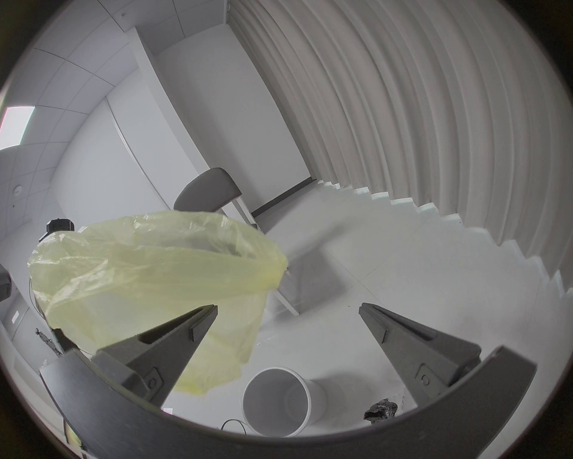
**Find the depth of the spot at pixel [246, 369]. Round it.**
about 0.6 m

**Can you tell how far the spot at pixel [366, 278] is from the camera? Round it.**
about 0.7 m

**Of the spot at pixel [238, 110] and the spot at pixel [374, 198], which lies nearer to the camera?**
the spot at pixel [374, 198]

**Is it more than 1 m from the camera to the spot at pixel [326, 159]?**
yes

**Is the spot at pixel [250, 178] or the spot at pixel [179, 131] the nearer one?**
the spot at pixel [179, 131]

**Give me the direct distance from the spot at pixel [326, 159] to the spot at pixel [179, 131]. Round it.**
about 1.5 m

